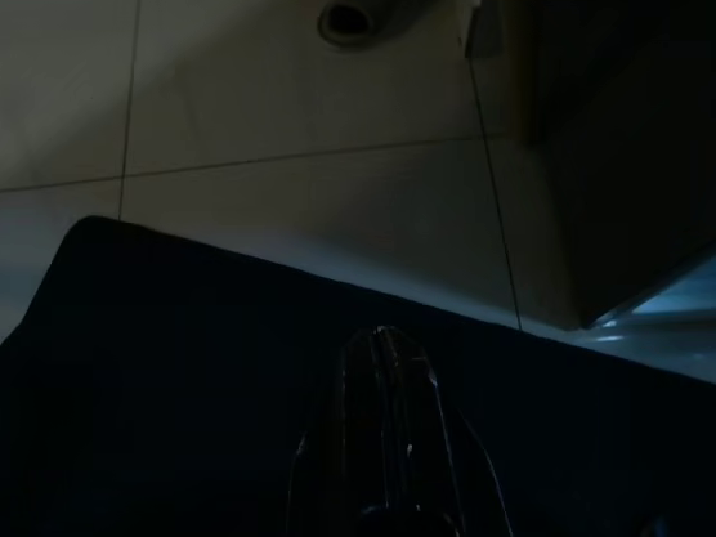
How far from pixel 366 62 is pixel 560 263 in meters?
0.46

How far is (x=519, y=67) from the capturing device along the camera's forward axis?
64.3 centimetres

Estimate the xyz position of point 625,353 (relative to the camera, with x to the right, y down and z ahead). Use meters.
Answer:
(0.340, 0.108, 0.663)

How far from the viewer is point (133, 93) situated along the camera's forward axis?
89.3 centimetres

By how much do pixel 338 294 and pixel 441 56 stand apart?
44.3 centimetres

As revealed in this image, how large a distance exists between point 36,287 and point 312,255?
0.43 metres

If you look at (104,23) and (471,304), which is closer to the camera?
(471,304)

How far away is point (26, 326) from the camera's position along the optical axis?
74.8 centimetres

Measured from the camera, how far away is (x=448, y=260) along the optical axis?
2.472ft

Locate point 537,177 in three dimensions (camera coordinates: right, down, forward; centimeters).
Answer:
(26.8, -13.6, 78.8)

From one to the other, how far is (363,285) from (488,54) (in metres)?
0.44

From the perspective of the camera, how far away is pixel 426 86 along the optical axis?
2.821 ft

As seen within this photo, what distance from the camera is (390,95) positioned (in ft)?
2.82

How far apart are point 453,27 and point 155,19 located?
534 millimetres

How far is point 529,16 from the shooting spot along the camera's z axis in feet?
1.82

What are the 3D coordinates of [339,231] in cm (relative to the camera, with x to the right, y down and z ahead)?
(-2.8, -5.6, 79.2)

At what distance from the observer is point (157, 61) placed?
0.91 meters

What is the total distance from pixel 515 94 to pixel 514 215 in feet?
0.55

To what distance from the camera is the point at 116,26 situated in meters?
0.95
